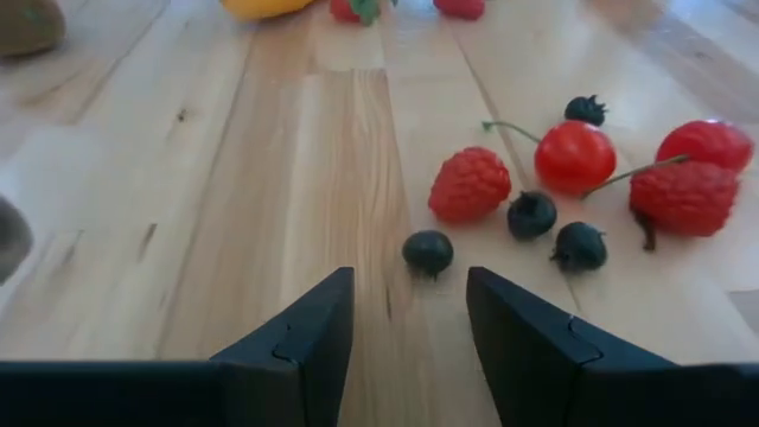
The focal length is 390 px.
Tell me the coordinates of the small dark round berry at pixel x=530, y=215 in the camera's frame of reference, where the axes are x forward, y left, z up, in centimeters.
(12.1, -4.7, 0.1)
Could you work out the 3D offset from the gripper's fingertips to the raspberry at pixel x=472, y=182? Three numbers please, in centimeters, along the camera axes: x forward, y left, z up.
(1.2, -1.8, 3.0)
